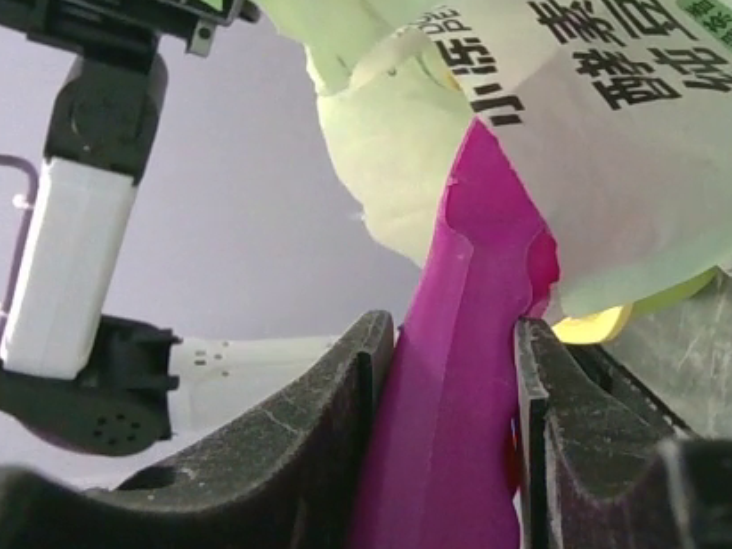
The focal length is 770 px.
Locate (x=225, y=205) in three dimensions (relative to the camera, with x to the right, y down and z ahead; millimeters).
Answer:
(-159, -81, 929)

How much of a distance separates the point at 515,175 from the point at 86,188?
0.39 meters

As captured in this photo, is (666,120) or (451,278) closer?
(451,278)

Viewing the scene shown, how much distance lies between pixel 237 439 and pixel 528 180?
10.5 cm

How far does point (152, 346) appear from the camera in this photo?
2.116 ft

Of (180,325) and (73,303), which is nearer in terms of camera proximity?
(73,303)

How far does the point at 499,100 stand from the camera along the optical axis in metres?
0.19

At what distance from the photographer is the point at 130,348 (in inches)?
25.17

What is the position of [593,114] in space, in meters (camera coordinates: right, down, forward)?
(0.058, -0.041, 0.189)

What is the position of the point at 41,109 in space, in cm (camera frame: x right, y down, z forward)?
(-34.9, -18.2, 89.6)

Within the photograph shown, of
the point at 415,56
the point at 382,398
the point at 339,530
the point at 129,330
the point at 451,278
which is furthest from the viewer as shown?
the point at 129,330

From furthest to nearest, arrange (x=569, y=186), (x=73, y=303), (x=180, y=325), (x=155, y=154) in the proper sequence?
(x=180, y=325), (x=155, y=154), (x=73, y=303), (x=569, y=186)

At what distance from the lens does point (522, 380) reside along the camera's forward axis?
10.8cm

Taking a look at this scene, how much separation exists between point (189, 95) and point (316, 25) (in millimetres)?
629

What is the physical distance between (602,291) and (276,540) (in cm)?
13.5

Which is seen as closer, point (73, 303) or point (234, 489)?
point (234, 489)

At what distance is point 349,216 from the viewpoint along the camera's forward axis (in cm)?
95.2

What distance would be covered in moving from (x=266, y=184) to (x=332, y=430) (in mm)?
847

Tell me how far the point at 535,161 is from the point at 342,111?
0.09 metres

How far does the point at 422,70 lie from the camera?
0.24 metres

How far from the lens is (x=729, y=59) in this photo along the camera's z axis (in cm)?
20.7

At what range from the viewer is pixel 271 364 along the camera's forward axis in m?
0.65

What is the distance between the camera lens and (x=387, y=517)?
0.10 meters
